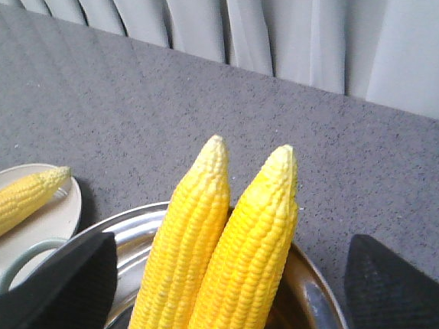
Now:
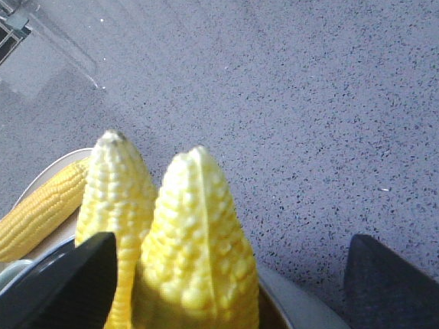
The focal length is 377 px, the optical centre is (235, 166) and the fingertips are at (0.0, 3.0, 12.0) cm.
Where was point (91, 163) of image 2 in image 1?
[205, 151]
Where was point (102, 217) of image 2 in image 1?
[207, 182]
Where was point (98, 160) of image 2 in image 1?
[213, 149]
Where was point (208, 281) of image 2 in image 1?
[287, 207]
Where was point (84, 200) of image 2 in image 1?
[192, 172]
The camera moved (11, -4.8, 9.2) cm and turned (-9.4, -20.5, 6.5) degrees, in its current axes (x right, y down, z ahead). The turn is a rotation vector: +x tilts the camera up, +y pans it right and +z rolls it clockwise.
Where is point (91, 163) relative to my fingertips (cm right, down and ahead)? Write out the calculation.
Match in image 1: (205, 151)
Lens distortion: small
With the camera's turn undone = (205, 151) rotated by (9.4, 20.5, -6.5) degrees = (338, 82)
Parallax in x = 338 - 91 = 247 px
Pixels from centre = 338 - 235 = 103 px
Depth = (focal length * move right - pixels from centre * move ahead) / parallax = (377 * 11 - 103 * 9.2) / 247 = (4147 - 947.6) / 247 = 3199.4 / 247 = 13.0 cm
Right of the camera = (x - centre x) * depth / focal length = (91 - 235) * 13.0 / 377 = -5.0 cm
Down from the camera = (y - centre y) * depth / focal length = (163 - 166) * 13.0 / 377 = -0.1 cm
From the fingertips = (right, down, depth) - fingertips = (-5.0, -0.1, 13.0) - (0.0, 3.0, 12.0) = (-5.0, -3.1, 1.0) cm
Would closing now pinch that exact spot? no
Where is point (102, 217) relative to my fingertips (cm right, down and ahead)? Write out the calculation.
Match in image 1: (207, 182)
Lens distortion: small
With the camera's turn undone = (207, 182) rotated by (9.4, 20.5, -6.5) degrees = (344, 114)
Parallax in x = 344 - 102 = 242 px
Pixels from centre = 344 - 235 = 109 px
Depth = (focal length * move right - pixels from centre * move ahead) / parallax = (377 * 11 - 109 * 9.2) / 242 = (4147 - 1002.8) / 242 = 3144.2 / 242 = 13.0 cm
Right of the camera = (x - centre x) * depth / focal length = (102 - 235) * 13.0 / 377 = -4.6 cm
Down from the camera = (y - centre y) * depth / focal length = (217 - 166) * 13.0 / 377 = 1.8 cm
From the fingertips = (right, down, depth) - fingertips = (-4.6, 1.8, 13.0) - (0.0, 3.0, 12.0) = (-4.6, -1.2, 1.0) cm
Would closing now pinch that exact spot? maybe
